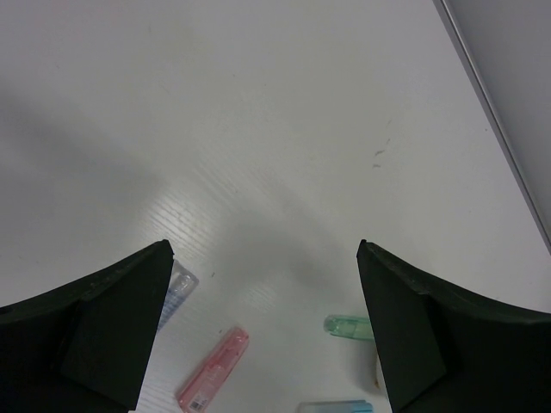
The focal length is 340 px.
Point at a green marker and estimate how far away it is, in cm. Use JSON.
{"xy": [353, 327], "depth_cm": 40.5}
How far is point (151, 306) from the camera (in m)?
0.13
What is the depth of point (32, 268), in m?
0.23
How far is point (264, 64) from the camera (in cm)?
31.9
